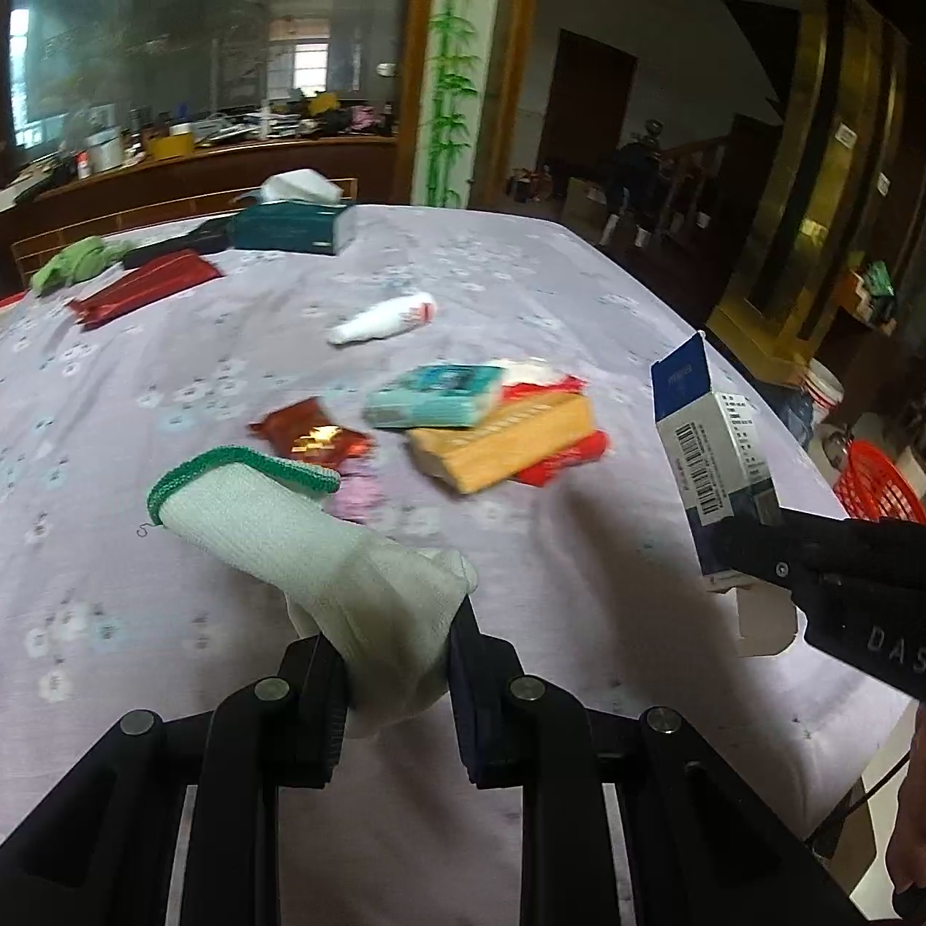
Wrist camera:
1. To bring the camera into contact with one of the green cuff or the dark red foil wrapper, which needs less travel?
The green cuff.
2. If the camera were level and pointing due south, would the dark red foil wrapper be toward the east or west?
East.
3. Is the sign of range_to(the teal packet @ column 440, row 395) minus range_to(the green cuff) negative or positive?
Positive.
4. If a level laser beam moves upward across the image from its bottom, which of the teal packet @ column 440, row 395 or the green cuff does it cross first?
The green cuff.
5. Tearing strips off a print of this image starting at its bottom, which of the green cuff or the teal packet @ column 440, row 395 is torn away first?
The green cuff.
